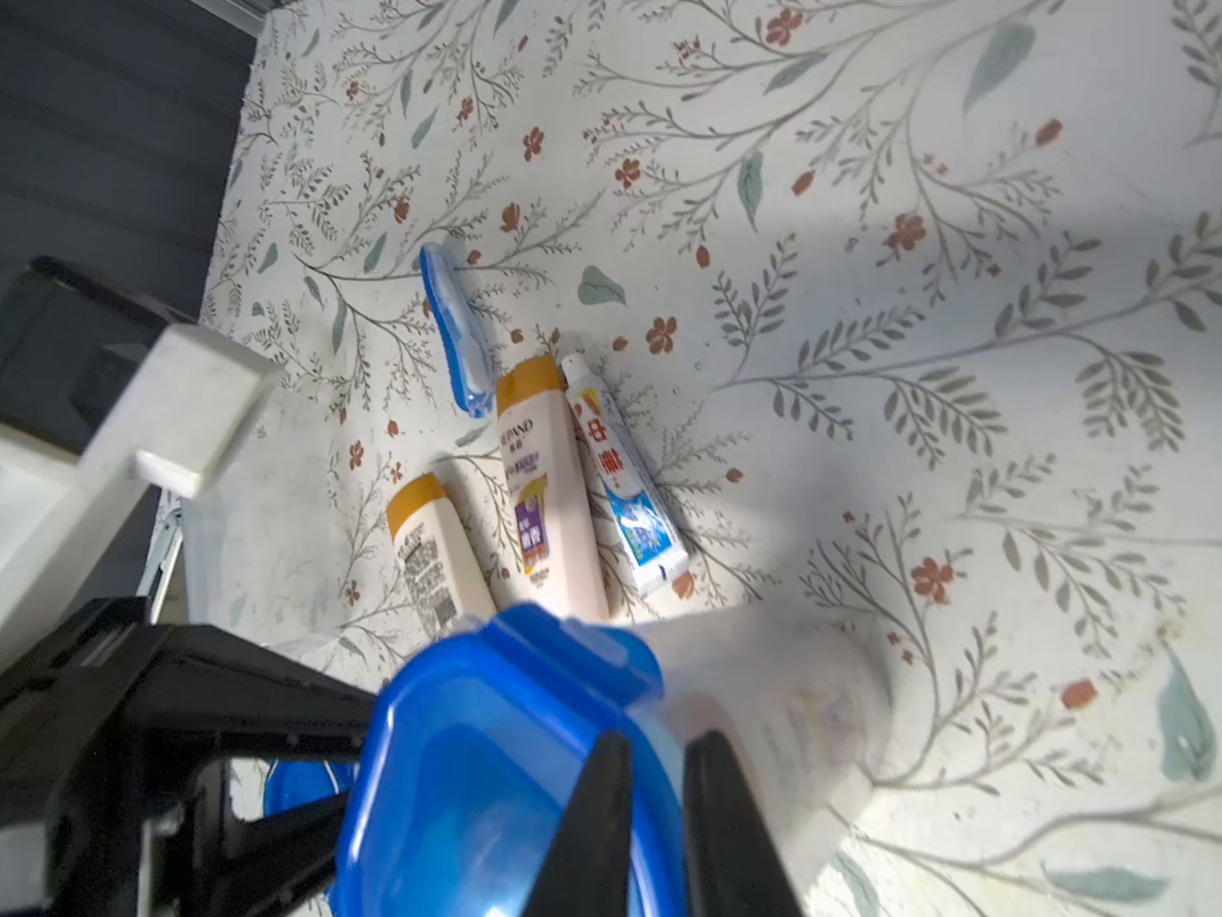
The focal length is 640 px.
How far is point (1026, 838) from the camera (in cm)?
19.0
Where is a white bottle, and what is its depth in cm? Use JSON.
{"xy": [545, 484], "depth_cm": 27.9}
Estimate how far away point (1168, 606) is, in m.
0.18
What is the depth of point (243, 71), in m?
0.63
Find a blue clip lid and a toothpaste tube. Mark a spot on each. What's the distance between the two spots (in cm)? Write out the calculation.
Blue clip lid: at (495, 709), depth ≈ 11.7 cm
Toothpaste tube: at (652, 540), depth ≈ 26.6 cm
Gap in the image plane ≈ 2.6 cm
Depth gap = 26.6 - 11.7 = 14.9 cm
Straight-line distance = √(gap in the image plane² + depth gap²) = √(2.6² + 14.9²) = 15.1 cm
